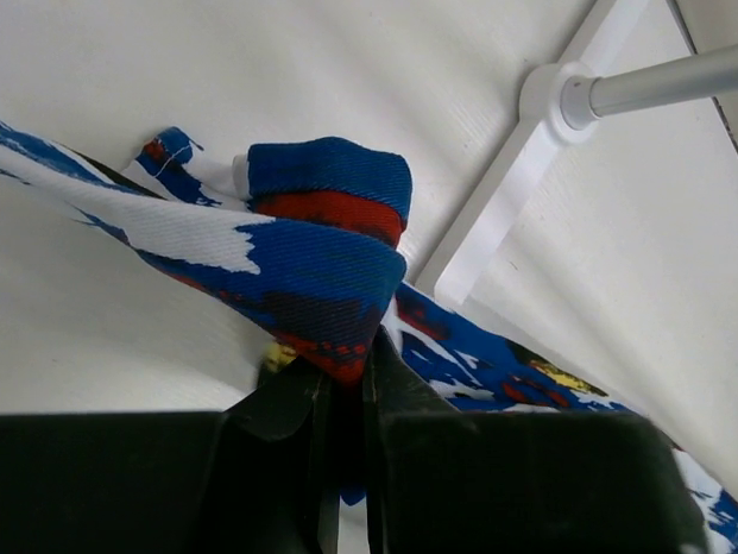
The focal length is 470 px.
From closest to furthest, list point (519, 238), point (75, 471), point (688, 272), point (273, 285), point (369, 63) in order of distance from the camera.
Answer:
point (75, 471) → point (273, 285) → point (369, 63) → point (519, 238) → point (688, 272)

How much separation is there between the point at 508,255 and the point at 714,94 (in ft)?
0.50

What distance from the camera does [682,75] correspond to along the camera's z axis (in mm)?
249

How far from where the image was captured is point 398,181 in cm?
11.2

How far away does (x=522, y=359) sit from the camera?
0.32 m

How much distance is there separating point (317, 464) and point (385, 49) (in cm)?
26.7

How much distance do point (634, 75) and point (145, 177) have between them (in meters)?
0.28

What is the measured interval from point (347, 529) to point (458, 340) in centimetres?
14.5

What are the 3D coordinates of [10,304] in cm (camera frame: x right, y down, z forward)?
(-16.3, 1.3, 21.1)

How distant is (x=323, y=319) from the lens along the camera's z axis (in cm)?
9.8

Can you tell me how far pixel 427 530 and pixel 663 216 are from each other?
483mm

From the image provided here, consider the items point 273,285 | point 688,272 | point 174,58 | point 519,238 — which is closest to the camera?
point 273,285

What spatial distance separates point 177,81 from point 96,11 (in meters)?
0.04

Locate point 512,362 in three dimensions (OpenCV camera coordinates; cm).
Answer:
(9.8, 5.8, 31.6)

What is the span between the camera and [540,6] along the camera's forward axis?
1.083 feet

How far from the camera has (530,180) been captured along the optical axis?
0.32 meters

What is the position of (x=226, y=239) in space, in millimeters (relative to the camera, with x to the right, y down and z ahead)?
(-30, -8, 98)

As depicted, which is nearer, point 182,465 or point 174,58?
point 182,465

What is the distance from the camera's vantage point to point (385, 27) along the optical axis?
0.912 ft

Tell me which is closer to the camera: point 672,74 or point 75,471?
point 75,471

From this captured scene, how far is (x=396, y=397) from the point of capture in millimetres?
85

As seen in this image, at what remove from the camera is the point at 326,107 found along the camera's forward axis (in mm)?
267

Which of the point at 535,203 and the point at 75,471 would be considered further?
the point at 535,203
